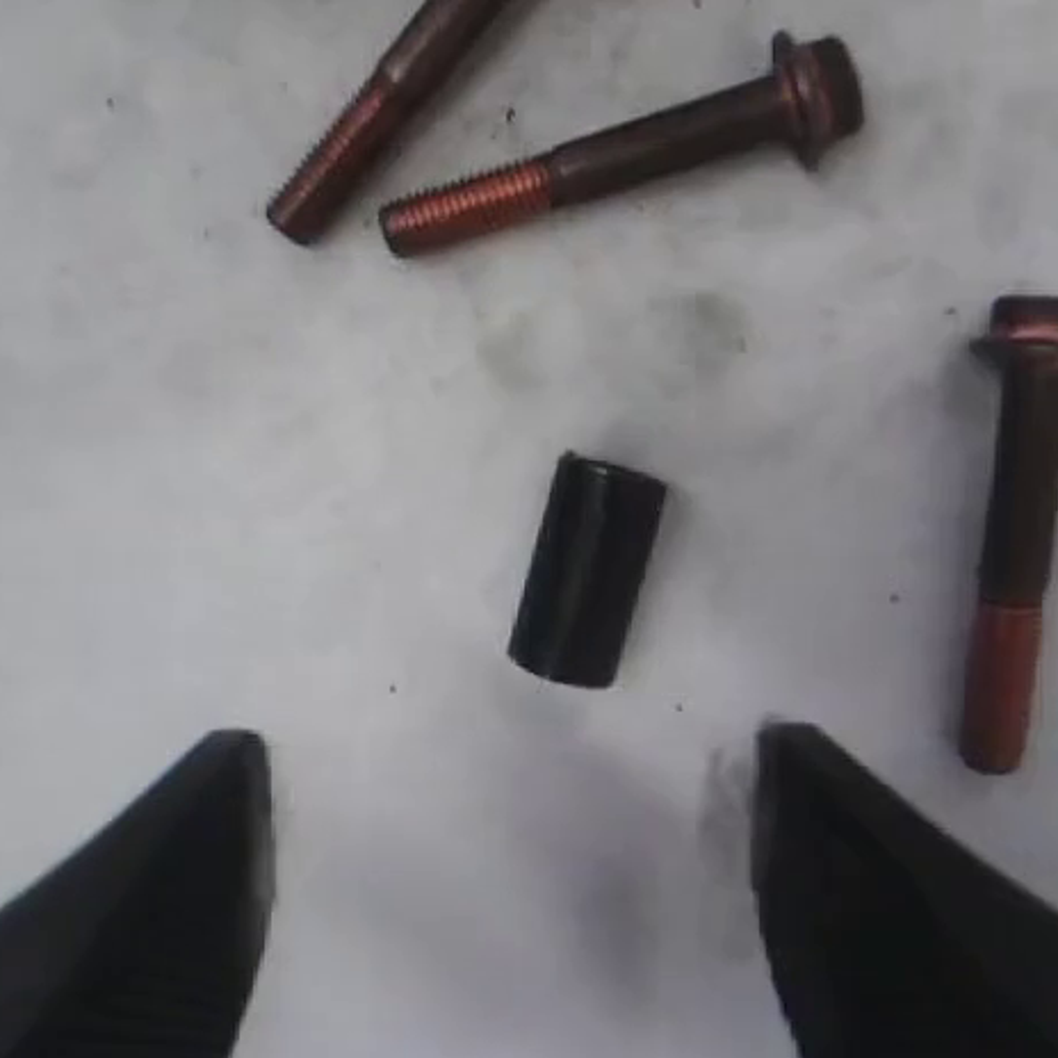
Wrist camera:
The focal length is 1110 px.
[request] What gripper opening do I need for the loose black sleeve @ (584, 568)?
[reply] 2 cm.
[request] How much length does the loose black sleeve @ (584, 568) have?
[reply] 4 cm.
